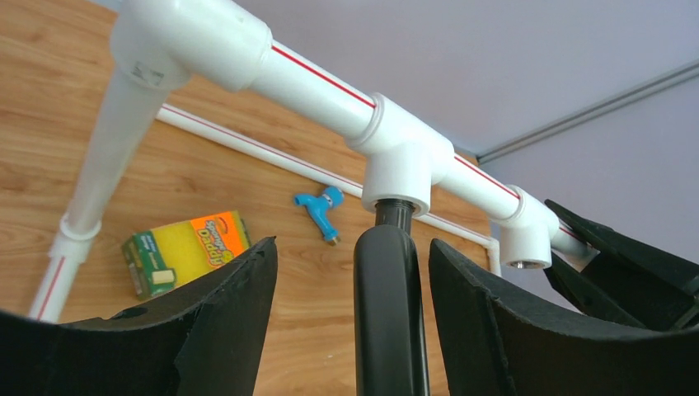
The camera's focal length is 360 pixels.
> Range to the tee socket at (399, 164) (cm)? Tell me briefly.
The tee socket at (399, 164) sits 19 centimetres from the camera.
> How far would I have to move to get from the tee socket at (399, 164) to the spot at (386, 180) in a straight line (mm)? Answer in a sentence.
Measured point to point, the tee socket at (399, 164) and the spot at (386, 180) are 11 millimetres apart.
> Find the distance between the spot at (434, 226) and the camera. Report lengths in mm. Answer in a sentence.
The spot at (434, 226) lies at roughly 856 millimetres from the camera.
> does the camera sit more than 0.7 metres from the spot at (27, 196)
no
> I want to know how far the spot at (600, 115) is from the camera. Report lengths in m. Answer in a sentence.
From the lens, the spot at (600, 115) is about 0.90 metres away.
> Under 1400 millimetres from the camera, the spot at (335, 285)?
yes
